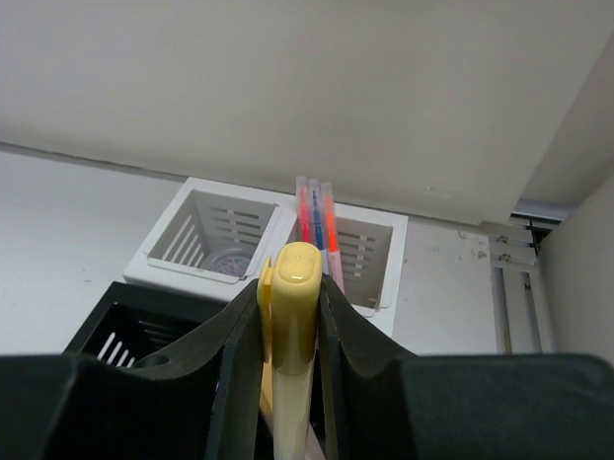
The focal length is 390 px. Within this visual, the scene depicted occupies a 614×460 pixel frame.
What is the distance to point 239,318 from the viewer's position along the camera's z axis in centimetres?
10.1

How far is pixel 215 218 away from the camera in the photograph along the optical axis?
1.107ft

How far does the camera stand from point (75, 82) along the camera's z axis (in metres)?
0.49

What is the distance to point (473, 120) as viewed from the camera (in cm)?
39.5

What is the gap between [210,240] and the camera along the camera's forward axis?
35.9 centimetres

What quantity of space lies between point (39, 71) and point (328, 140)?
1.233 feet

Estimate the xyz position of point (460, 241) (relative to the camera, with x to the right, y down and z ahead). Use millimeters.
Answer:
(181, 13, 460)

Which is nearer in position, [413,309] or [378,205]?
[413,309]

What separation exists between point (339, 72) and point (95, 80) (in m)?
0.31

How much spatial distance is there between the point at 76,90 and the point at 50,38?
0.06 meters

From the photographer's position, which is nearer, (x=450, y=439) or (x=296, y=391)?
(x=450, y=439)

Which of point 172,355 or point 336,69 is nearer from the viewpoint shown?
point 172,355

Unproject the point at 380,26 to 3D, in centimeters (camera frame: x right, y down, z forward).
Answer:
(6.6, -18.4, 35.2)

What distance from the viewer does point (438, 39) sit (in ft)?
1.14

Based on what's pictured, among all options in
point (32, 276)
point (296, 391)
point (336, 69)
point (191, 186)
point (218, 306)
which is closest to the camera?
point (296, 391)

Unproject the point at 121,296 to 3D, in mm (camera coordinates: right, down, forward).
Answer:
(-122, 44, 256)

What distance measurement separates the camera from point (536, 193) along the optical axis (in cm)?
46.2

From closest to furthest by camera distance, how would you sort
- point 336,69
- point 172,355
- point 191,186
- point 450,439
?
point 450,439
point 172,355
point 191,186
point 336,69

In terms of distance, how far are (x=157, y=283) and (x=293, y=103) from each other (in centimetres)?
25.9

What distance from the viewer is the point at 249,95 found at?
1.441 feet

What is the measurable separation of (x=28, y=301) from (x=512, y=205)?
547 mm

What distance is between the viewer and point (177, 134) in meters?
0.51

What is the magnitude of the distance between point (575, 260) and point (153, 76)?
51.1cm
